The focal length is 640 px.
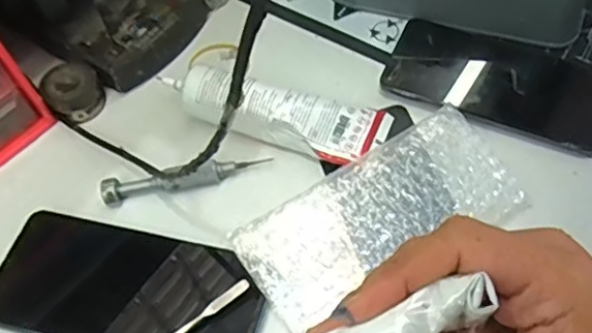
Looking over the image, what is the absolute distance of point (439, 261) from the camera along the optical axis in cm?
21.2

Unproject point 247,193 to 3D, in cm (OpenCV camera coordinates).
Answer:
(-3.1, 1.8, 43.3)

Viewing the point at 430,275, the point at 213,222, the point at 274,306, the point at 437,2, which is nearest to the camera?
the point at 430,275

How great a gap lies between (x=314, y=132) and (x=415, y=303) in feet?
0.759

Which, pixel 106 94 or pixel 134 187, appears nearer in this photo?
pixel 134 187

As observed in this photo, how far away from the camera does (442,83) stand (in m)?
0.666

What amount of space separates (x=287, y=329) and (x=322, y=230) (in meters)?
0.062

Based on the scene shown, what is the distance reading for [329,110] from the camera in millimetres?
438

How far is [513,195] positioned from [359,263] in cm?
11.3

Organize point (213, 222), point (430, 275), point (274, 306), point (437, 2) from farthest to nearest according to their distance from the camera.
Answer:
point (437, 2), point (213, 222), point (274, 306), point (430, 275)

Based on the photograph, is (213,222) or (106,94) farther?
(106,94)

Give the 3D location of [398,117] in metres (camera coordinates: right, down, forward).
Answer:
(0.074, -0.036, 0.456)

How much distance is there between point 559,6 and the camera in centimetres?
44.2

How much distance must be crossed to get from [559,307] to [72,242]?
0.315 m

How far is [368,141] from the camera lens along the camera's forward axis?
0.427 metres

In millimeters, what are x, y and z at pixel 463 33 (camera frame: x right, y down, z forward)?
(131, -105, 488)

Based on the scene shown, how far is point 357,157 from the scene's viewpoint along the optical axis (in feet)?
1.381

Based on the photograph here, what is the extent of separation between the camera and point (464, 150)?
1.363 ft

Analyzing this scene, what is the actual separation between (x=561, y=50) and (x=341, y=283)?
25.1cm

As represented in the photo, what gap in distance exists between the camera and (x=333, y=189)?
0.402m

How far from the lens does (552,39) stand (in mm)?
463

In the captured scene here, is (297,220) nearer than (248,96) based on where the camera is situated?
Yes

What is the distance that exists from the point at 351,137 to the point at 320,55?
99 mm
